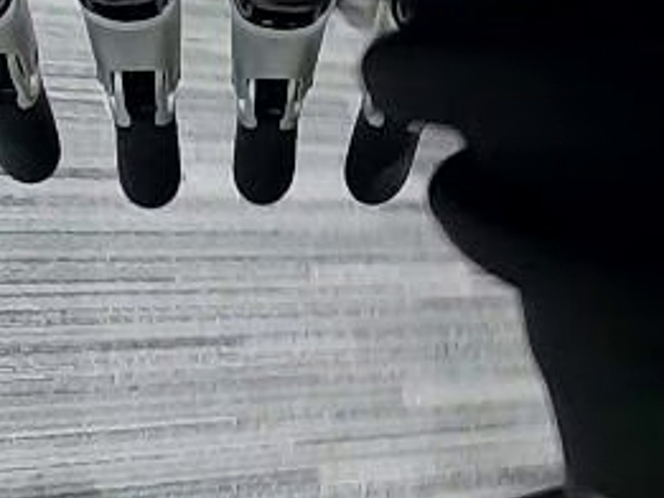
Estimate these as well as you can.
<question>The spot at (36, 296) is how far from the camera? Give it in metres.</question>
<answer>0.59m</answer>
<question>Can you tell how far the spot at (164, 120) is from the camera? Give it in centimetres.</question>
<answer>18cm</answer>
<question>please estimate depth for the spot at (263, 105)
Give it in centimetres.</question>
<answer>18cm</answer>
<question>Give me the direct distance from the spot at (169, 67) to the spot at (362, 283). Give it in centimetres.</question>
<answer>56cm</answer>
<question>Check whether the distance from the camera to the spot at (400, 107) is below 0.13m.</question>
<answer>yep</answer>
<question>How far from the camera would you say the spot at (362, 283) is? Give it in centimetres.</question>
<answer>72cm</answer>
